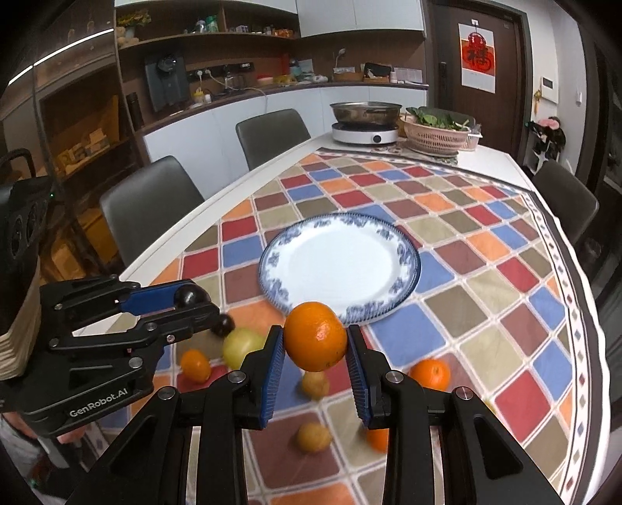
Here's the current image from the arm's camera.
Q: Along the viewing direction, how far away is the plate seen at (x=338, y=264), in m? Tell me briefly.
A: The plate seen at (x=338, y=264) is at a depth of 0.329 meters.
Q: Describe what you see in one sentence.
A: My black gripper is holding an orange fruit above a colourful tiled table with a patterned plate and other fruit on it, in a kitchen with chairs and a pan in the background.
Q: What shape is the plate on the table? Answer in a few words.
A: Oval with a wavy edge
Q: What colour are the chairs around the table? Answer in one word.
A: Grey
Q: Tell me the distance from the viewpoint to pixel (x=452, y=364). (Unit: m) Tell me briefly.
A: Pixel (x=452, y=364) has a depth from the camera of 0.206 meters.
